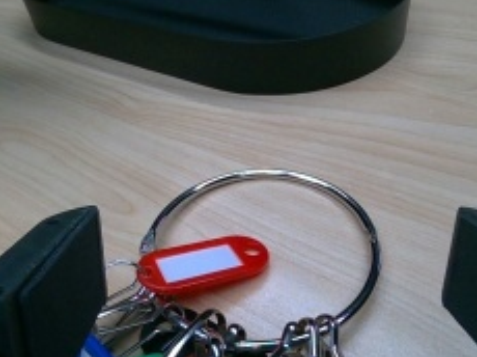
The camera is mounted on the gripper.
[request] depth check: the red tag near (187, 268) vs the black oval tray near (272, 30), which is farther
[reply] Probably the black oval tray.
